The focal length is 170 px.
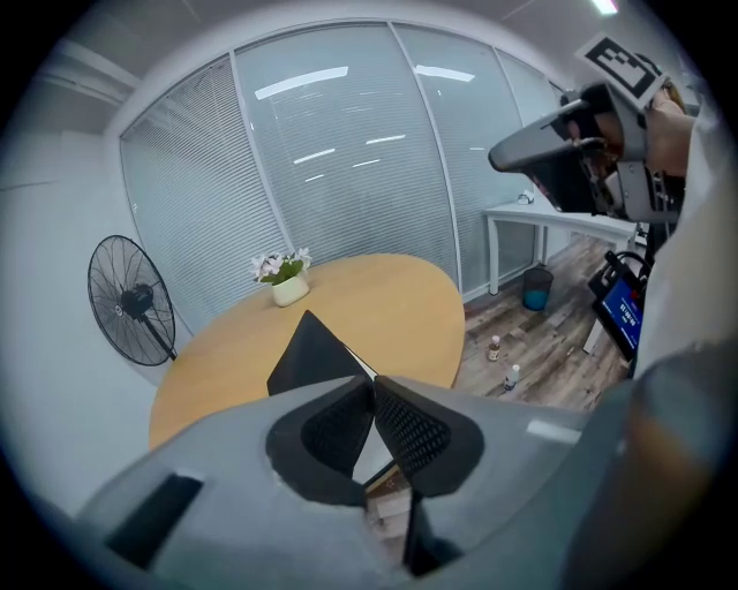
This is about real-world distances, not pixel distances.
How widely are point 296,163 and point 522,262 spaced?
2164 mm

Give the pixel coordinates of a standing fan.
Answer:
(134, 305)

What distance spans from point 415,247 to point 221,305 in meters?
1.412

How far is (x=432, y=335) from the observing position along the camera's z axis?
26.8 centimetres

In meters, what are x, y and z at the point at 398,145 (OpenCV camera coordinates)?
(0.186, -0.904, 0.882)

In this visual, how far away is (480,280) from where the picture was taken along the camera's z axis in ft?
4.683

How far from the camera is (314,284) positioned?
0.682m

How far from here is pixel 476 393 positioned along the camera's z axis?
2.517 feet

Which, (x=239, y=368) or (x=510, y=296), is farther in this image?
(x=510, y=296)

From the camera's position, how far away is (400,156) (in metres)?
0.910

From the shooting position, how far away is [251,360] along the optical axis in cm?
33.4

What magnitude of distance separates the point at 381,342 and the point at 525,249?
2.009 meters

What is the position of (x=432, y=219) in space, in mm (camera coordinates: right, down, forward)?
(448, -501, 1115)

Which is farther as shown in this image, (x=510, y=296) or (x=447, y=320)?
(x=510, y=296)

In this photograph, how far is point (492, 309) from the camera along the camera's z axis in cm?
125.5

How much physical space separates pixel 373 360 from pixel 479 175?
1.527m

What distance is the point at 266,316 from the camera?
0.528 metres

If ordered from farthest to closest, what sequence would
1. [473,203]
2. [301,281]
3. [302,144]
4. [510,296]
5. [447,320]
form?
[510,296]
[473,203]
[302,144]
[301,281]
[447,320]

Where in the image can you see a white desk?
(542, 212)
